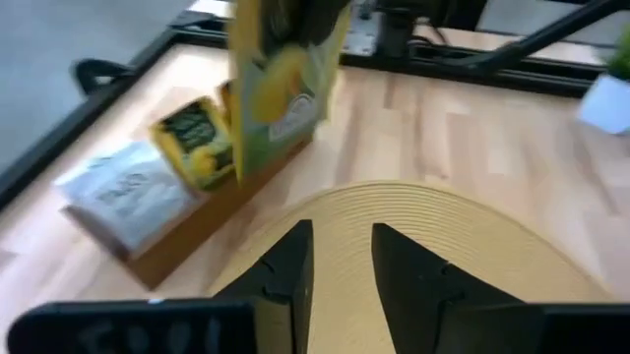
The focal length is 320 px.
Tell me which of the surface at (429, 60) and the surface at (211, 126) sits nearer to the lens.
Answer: That's the surface at (211, 126).
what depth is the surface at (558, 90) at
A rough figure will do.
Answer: It's about 47cm away.
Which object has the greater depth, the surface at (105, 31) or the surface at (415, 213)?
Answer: The surface at (105, 31).
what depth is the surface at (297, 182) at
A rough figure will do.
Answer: It's roughly 35cm from the lens.
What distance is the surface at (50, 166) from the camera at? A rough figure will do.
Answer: The surface at (50, 166) sits about 36cm away.
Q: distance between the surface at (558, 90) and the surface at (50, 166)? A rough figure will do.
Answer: 68cm
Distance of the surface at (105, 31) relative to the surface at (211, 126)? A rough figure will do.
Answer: 268cm
